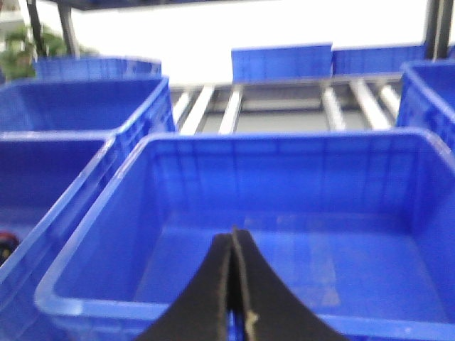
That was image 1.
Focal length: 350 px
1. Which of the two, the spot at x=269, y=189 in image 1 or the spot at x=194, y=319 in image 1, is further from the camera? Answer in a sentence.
That's the spot at x=269, y=189 in image 1.
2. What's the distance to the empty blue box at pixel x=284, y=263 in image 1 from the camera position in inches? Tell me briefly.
About 20.9 inches.
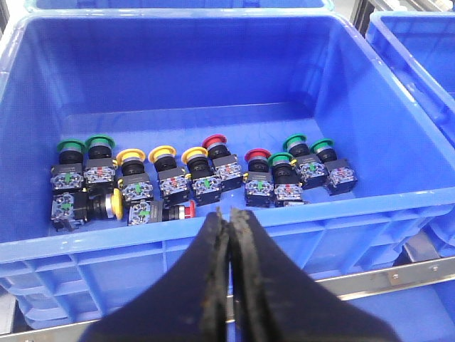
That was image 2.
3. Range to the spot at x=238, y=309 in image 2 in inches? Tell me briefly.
About 3.8 inches from the camera.
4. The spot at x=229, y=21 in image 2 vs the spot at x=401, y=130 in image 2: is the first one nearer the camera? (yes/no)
No.
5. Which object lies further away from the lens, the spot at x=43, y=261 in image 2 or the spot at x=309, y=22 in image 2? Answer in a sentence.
The spot at x=309, y=22 in image 2 is the farther one.
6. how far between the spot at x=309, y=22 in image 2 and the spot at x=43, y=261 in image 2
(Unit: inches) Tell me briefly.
Around 17.3 inches, point to point.
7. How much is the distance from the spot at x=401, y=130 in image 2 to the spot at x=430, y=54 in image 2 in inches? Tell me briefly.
approx 11.3 inches
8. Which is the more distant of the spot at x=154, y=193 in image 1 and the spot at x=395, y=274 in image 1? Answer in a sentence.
My answer is the spot at x=154, y=193 in image 1.
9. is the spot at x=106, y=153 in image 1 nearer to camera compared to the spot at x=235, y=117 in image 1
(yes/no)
Yes.
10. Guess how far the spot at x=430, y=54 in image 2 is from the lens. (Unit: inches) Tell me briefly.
23.2 inches from the camera.
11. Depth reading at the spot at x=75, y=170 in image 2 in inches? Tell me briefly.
17.2 inches, roughly.
